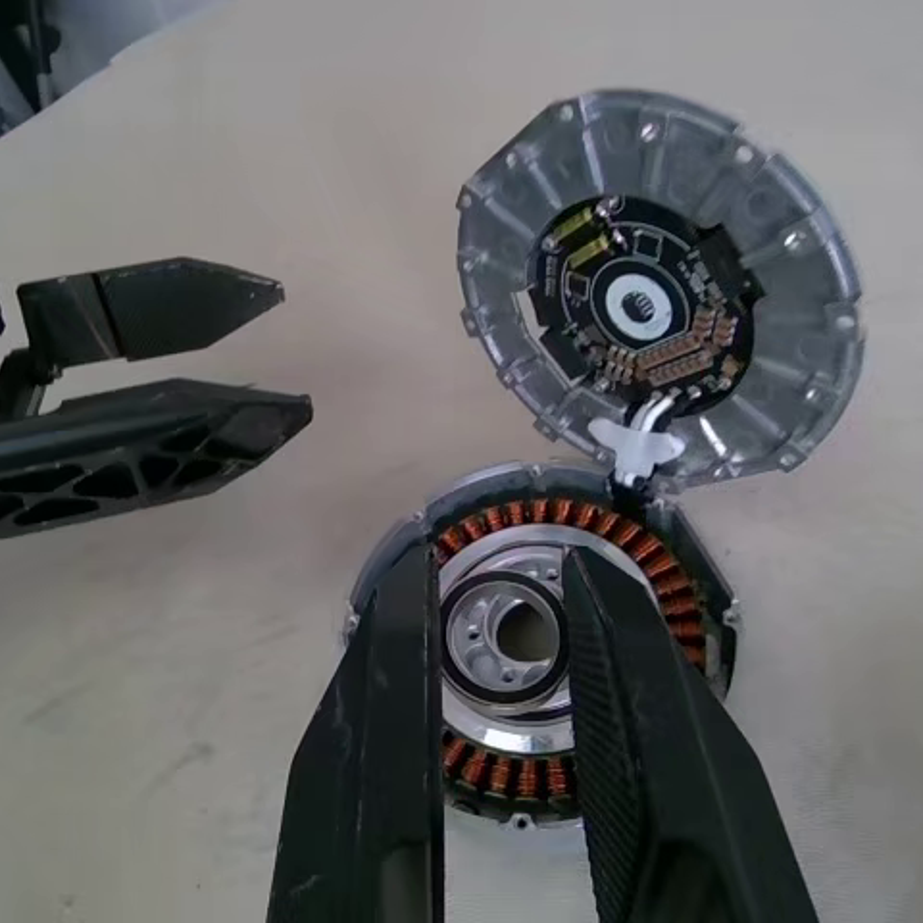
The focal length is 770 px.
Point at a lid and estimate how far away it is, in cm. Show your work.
Pixel: (660, 283)
Opposite edges: (515, 136), (810, 453)
Size in the image = √((810 - 515)² + (453 - 136)²) = 433 px
True size ≈ 9.0 cm
Depth = focal length · true size / size in the image = 770 · 9.0 / 433 = 16.0 cm
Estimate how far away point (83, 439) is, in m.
0.15
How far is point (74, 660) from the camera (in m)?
0.23
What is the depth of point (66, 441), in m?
0.15
